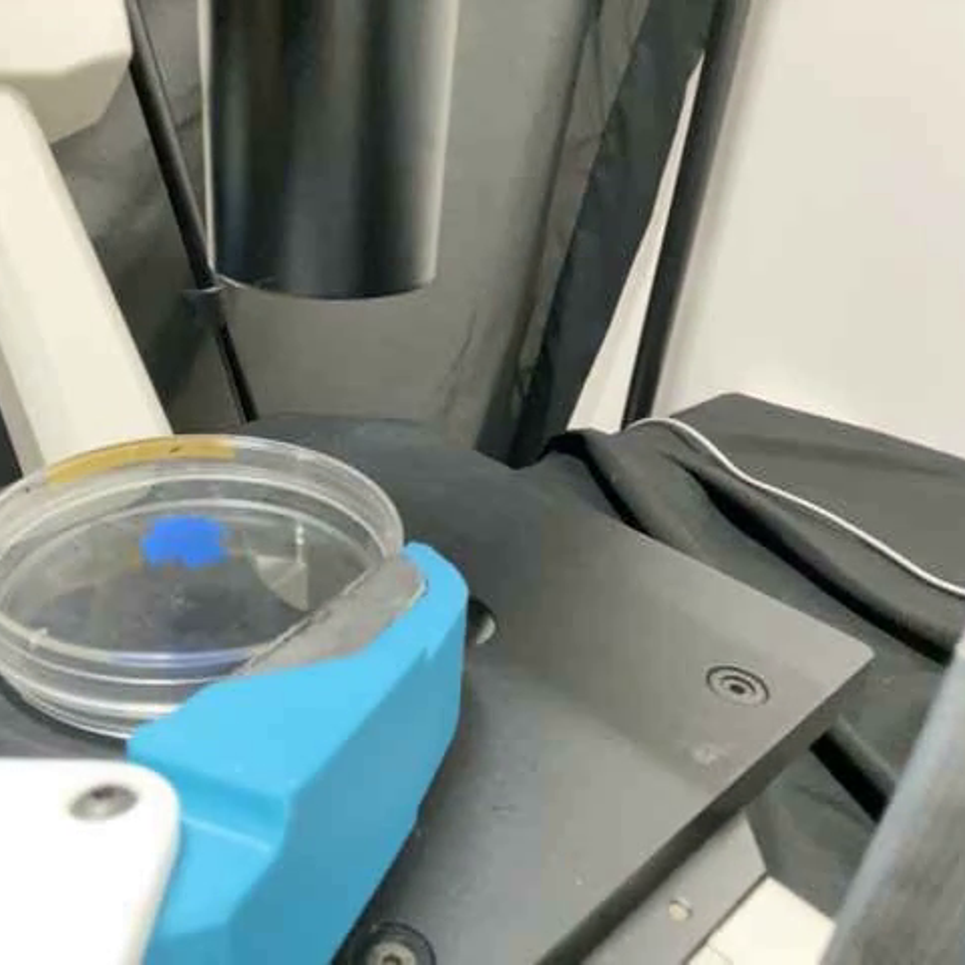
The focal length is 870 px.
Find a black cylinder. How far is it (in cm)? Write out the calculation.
Position in the image: (332, 161)
Edge pixels: (206, 149), (445, 149)
Size in the image = 445 - 206 = 239 px
Real size ≈ 4.3 cm
Distance = focal length × real size / size in the image = 870 × 4.3 / 239 = 15.7 cm
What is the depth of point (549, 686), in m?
0.184
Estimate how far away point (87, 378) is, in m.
0.276
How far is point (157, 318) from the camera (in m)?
0.810
